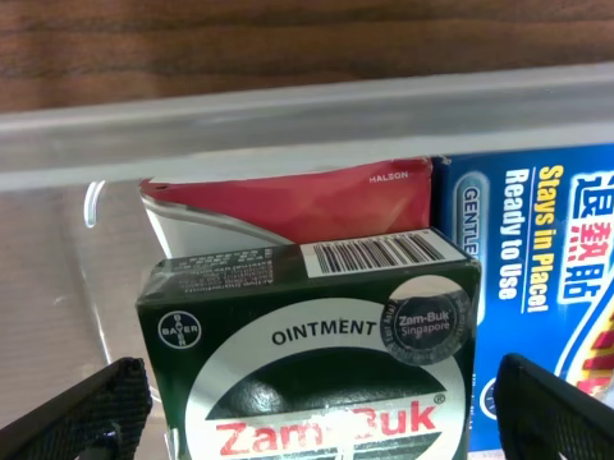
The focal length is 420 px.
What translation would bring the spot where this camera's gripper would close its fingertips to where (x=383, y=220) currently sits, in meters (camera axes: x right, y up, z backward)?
(0.017, 0.036, -0.001)

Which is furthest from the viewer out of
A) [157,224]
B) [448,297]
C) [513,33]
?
[513,33]

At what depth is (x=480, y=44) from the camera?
0.122 m

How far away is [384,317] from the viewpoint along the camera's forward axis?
7.5 cm

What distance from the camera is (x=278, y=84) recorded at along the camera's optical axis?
126 millimetres

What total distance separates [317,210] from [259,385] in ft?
0.130

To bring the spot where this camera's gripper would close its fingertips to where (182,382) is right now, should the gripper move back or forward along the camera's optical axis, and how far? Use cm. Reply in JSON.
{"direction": "back", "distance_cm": 1.9}

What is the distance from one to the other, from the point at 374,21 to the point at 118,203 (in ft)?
0.323

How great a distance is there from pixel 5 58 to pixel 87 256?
0.065m

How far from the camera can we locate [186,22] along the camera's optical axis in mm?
120

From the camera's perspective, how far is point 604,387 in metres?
0.117

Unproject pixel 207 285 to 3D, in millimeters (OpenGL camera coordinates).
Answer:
(-18, -10, -78)

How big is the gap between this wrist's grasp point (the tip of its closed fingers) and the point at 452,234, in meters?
0.050

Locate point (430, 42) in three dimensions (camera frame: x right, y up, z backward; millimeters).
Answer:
(36, 55, -122)

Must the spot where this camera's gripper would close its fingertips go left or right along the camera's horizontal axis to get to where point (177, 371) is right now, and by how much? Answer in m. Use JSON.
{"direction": "left", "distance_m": 0.024}

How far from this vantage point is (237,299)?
0.072 meters

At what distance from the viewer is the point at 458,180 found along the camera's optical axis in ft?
0.329

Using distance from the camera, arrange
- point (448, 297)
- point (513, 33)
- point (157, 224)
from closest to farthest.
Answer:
point (448, 297) → point (157, 224) → point (513, 33)

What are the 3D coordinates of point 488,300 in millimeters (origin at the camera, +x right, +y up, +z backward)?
(49, -19, -112)

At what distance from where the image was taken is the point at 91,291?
0.148 meters

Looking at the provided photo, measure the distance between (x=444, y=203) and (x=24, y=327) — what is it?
15.3 centimetres

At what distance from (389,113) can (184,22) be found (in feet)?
0.216

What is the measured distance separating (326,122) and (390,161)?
0.039 meters

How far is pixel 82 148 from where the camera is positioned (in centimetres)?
13.1

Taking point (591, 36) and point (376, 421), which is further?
point (591, 36)

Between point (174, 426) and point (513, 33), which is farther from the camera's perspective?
point (513, 33)
